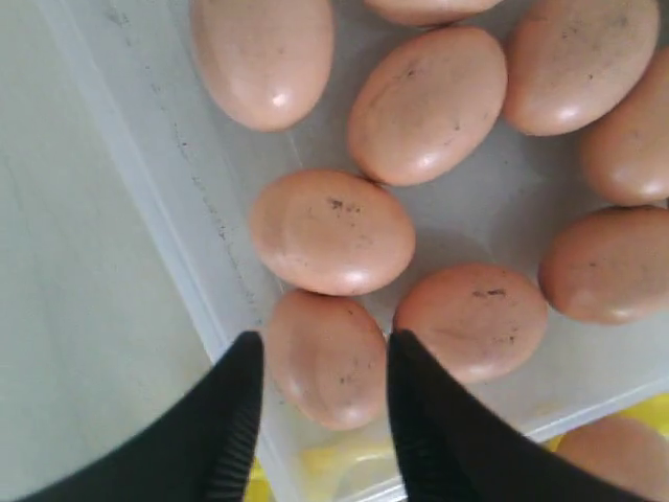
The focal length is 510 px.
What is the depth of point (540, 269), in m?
0.20
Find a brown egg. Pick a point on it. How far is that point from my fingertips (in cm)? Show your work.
Where the fingertips would meet: pixel (330, 367), depth ≈ 12.0 cm
Brown egg: pixel (429, 105), depth ≈ 15.3 cm
Ahead = object depth - fingertip depth = 15.3 - 12.0 = 3.3 cm
Right of the fingertips ≈ 2.9 cm
Down from the fingertips ≈ -6.9 cm
Distance = √(ahead² + right² + down²) = √(3.3² + 2.9² + (-6.9)²) = 8.2 cm
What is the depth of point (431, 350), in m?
0.18
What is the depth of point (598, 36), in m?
0.16
